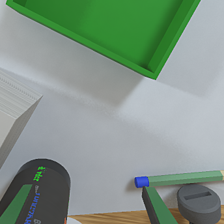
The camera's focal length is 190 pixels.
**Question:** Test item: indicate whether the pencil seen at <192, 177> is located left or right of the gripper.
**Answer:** Right

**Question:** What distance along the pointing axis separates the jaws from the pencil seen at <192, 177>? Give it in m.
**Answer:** 0.067m

